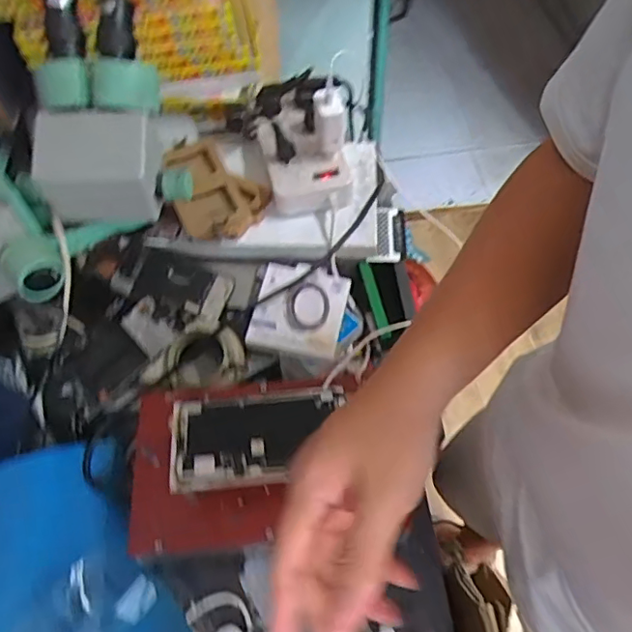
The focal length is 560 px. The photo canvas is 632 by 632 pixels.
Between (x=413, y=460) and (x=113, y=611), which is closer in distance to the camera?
(x=413, y=460)

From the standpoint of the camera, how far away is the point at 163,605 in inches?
21.08

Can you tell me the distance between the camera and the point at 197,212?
68.3 centimetres

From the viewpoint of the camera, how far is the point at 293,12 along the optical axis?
1118mm

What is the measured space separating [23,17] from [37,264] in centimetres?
38.8

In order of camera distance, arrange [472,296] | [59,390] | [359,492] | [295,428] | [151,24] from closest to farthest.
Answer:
[359,492] < [472,296] < [295,428] < [59,390] < [151,24]

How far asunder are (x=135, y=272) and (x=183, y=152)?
0.598 feet

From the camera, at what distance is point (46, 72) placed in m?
0.54

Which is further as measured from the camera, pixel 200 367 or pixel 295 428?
pixel 200 367

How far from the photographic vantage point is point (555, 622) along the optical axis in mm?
466

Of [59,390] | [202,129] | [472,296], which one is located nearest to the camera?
[472,296]

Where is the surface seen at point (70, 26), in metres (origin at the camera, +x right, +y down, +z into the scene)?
(-0.242, -0.284, 0.548)

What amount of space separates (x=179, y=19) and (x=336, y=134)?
0.889ft

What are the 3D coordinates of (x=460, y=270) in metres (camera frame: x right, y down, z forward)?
(0.098, -0.031, 0.380)

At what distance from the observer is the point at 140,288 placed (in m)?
0.68

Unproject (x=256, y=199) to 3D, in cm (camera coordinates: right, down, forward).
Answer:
(-7.7, -15.0, 71.9)

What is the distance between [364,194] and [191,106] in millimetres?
306

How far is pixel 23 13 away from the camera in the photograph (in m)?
0.70

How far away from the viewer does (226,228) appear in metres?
0.67

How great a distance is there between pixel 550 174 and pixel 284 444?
0.30 m

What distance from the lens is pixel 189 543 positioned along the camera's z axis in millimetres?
501

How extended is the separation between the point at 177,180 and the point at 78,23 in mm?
182

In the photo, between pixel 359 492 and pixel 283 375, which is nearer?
pixel 359 492
